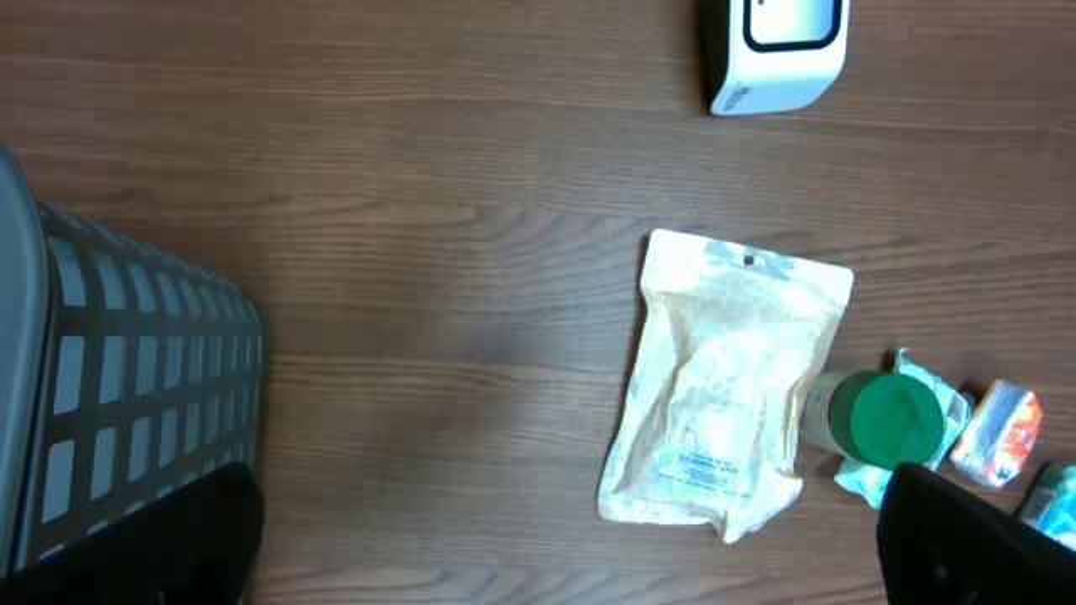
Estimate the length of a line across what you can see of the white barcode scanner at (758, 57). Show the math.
True span: about 11.0 cm
Opposite edges: (696, 57), (844, 57)
Span in pixels = 844 - 696 = 148 px
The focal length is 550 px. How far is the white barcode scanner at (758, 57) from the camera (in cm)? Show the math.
Distance from the camera = focal length * true span / span in pixels = 550 * 11.0 / 148 = 40.9 cm
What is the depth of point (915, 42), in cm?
46.4
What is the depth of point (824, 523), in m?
0.442
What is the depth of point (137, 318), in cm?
22.2
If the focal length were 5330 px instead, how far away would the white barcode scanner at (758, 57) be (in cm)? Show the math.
Distance from the camera = focal length * true span / span in pixels = 5330 * 11.0 / 148 = 396.1 cm
